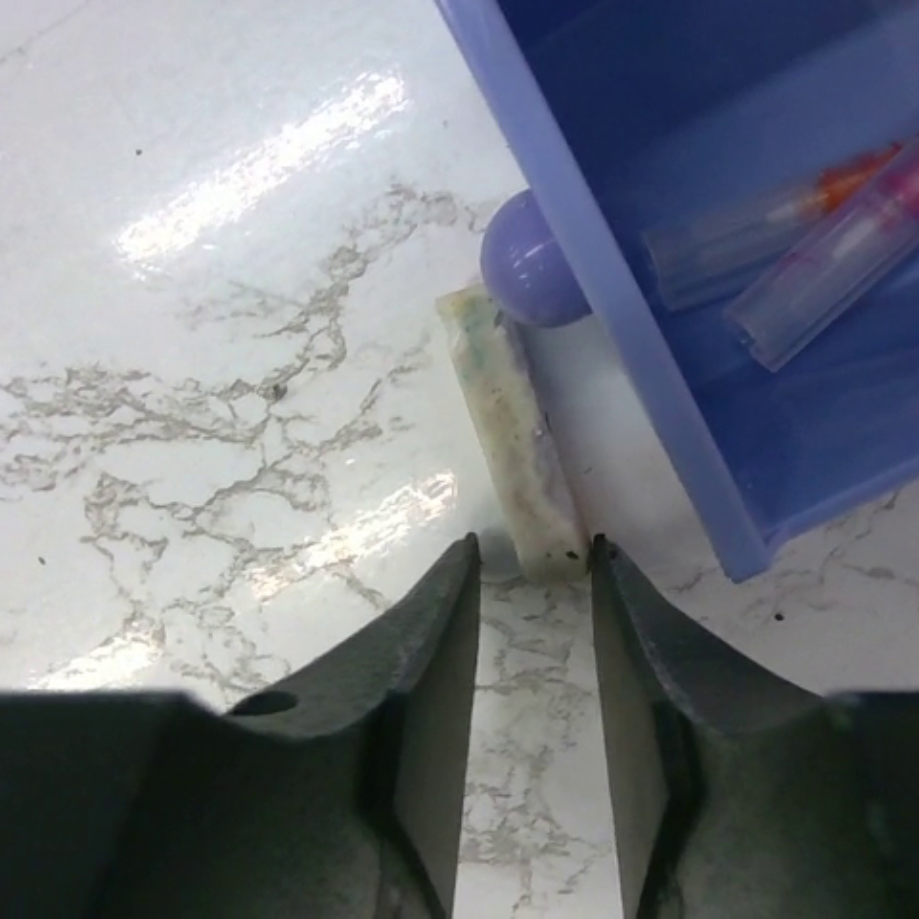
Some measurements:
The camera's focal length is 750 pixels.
Q1. Which side of the fingers is the light blue bin at [644, 110] on, and how far over? Use a full sentence.
A1. Laterally, the light blue bin at [644, 110] lies away from the gripper tips by 0.8 in to the right.

Q2. How deep is the light blue bin at [644, 110] relative to the fingertips, in the gripper's pointing direction? Use a full sentence.
A2. Along the gripper's pointing direction, the light blue bin at [644, 110] lies ahead of the fingertips by 2.0 in.

